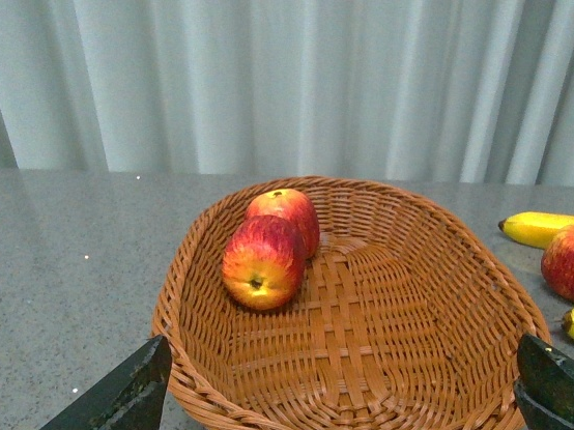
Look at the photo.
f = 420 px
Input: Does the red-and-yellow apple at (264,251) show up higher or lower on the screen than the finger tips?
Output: The red-and-yellow apple at (264,251) is higher in the image.
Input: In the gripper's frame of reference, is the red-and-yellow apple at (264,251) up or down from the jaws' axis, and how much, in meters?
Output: For the arm to point straight at the red-and-yellow apple at (264,251), its up/down shift in the end effector's frame is 0.082 meters down.
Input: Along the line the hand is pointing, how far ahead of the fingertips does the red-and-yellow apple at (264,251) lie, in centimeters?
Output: I'd say 19.0 centimeters.
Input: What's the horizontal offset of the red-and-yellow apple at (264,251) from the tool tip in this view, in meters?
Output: From here, 0.035 meters to the left.
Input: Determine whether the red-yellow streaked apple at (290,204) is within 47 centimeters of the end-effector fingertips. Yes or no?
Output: yes
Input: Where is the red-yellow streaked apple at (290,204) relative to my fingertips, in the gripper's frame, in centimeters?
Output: Shift 1.7 centimeters to the left, 7.7 centimeters down and 26.6 centimeters forward.
